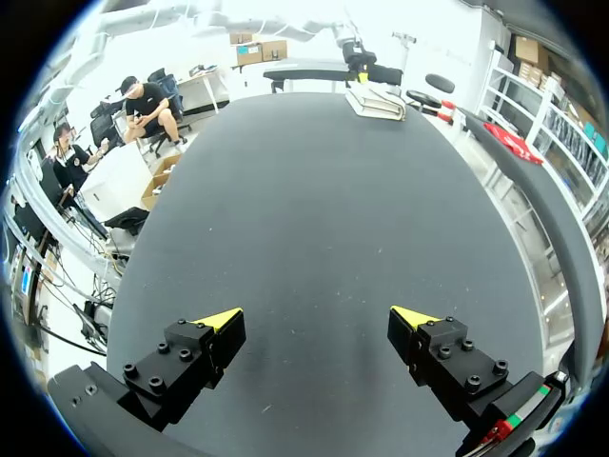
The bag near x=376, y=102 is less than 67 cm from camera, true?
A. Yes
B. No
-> A. Yes
